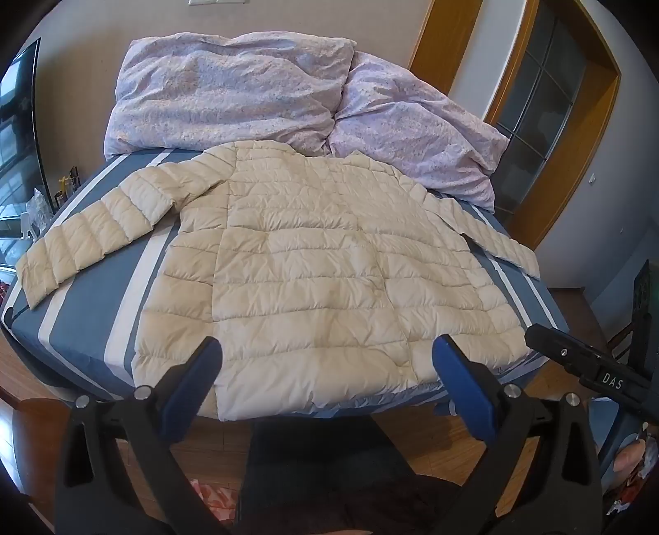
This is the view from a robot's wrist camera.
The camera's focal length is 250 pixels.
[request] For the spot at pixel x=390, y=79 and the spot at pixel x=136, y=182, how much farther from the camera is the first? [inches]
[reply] Roughly 6.9 inches.
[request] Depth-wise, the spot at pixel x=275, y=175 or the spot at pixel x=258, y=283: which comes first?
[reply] The spot at pixel x=258, y=283.
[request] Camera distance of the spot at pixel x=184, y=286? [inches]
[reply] Roughly 9.5 inches.
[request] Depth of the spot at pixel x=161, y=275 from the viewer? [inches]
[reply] Roughly 9.4 inches.
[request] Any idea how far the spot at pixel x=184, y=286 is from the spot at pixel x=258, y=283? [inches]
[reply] Roughly 3.3 inches.
